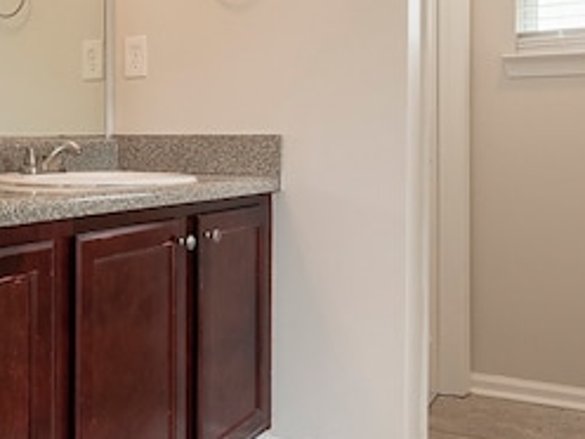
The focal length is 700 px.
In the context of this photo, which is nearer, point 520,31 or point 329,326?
point 329,326

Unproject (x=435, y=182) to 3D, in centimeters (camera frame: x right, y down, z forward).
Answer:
(52, -15, 281)

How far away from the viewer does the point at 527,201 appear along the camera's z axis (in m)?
2.83

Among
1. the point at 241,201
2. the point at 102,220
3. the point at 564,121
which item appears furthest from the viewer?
the point at 564,121

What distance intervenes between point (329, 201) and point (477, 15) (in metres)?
1.23

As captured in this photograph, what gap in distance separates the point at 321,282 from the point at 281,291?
5.0 inches

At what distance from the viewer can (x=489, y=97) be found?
2.82 m

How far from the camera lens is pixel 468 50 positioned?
278cm

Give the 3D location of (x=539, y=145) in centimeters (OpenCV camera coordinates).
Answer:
(89, -29, 279)

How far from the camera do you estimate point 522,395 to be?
114 inches

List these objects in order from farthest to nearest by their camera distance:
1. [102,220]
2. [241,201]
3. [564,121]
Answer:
[564,121], [241,201], [102,220]

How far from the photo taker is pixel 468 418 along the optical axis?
2.68 m

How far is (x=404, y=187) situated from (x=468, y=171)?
0.94m

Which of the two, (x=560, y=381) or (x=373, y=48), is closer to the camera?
(x=373, y=48)

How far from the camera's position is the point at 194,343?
170 cm

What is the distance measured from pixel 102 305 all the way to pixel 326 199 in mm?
847

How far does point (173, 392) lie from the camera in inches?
64.2

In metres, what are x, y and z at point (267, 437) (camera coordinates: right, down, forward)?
(-0.09, 0.64, 2.17)

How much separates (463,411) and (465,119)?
107 centimetres

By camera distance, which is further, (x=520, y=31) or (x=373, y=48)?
(x=520, y=31)

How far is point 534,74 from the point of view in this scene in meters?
2.75

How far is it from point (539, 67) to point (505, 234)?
638 mm

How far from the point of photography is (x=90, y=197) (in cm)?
128
